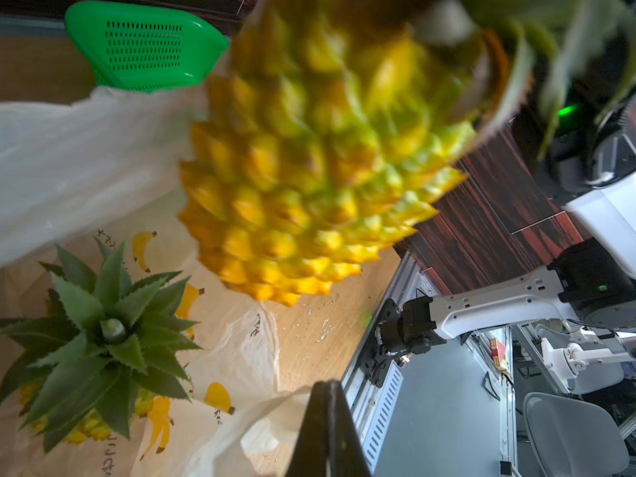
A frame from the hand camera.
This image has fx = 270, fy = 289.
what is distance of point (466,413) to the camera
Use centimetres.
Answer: 67.6 cm
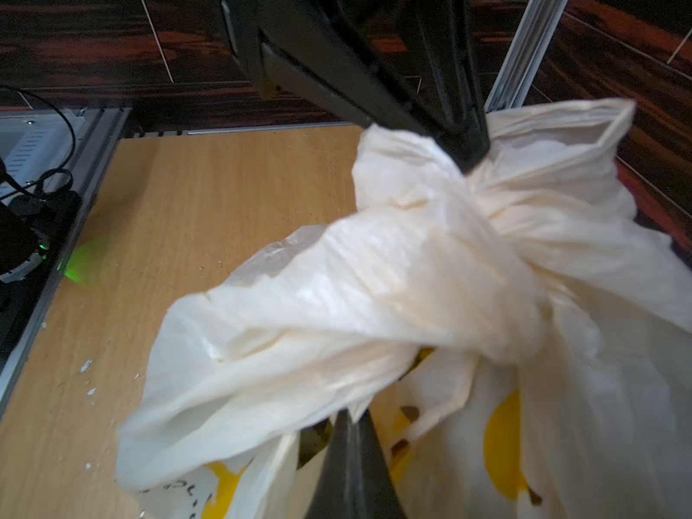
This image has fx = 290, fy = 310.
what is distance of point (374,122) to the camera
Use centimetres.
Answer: 9.8 cm
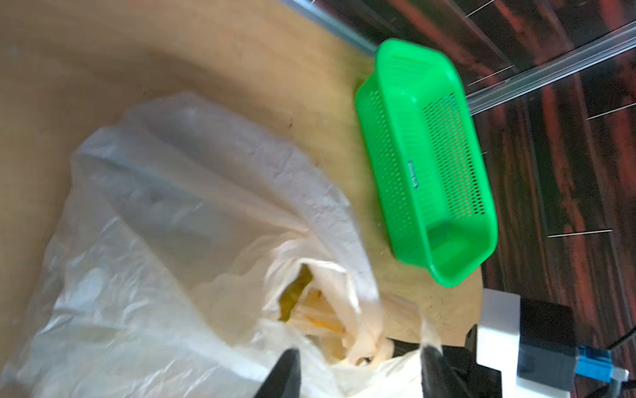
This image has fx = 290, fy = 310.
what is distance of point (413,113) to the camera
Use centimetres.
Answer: 60.2 cm
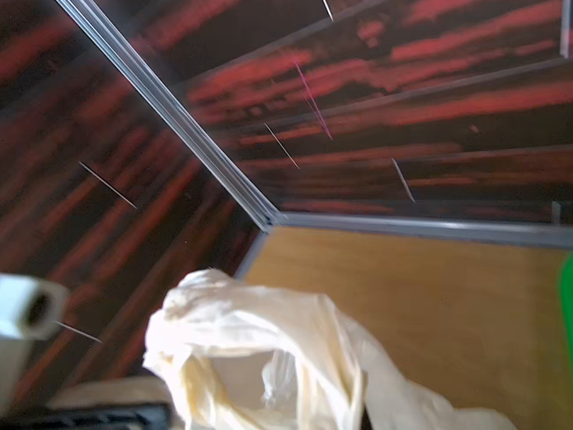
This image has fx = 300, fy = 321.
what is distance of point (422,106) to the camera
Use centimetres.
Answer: 38.0 cm
